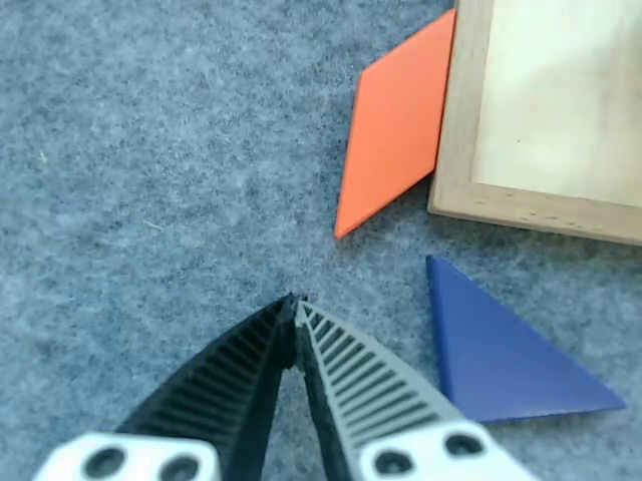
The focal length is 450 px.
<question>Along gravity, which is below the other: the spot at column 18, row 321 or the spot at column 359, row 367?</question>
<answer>the spot at column 18, row 321</answer>
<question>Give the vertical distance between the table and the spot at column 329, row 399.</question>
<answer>1.7 inches</answer>
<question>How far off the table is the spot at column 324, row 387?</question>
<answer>1.6 inches</answer>
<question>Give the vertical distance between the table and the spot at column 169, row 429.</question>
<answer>2.0 inches</answer>
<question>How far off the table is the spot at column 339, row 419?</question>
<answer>1.9 inches</answer>
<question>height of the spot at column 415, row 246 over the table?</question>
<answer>0.0 inches</answer>
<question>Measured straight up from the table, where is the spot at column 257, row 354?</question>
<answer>1.1 inches</answer>
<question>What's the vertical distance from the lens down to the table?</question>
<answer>5.2 inches</answer>
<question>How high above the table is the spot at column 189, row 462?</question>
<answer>2.3 inches</answer>
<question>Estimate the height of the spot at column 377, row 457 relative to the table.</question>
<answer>2.3 inches</answer>
